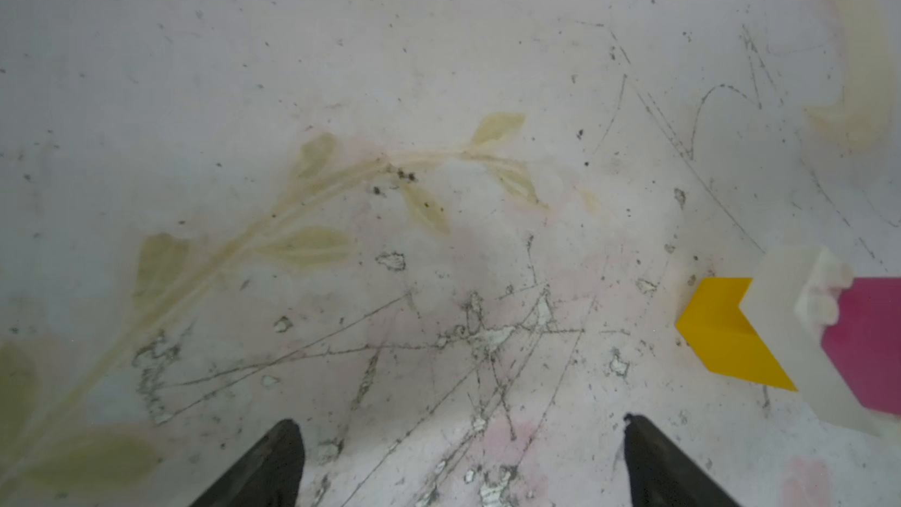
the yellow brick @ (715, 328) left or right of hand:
Right.
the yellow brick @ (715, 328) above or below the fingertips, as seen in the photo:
Above.
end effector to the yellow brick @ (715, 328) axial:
0.063 m.
